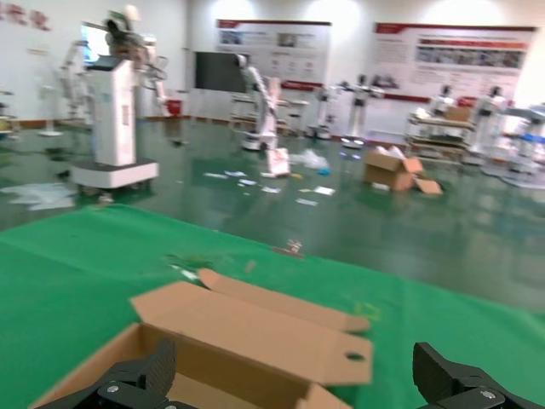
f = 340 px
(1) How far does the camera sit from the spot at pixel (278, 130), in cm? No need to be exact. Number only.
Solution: 658
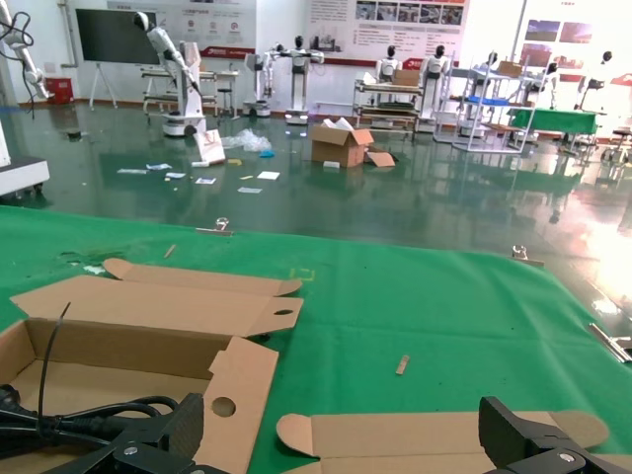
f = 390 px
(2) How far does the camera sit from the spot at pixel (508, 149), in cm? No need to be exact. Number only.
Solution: 497
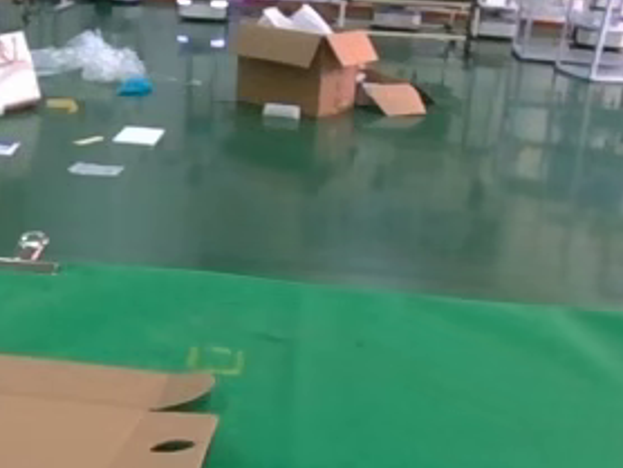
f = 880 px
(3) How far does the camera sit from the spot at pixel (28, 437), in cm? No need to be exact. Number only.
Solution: 47
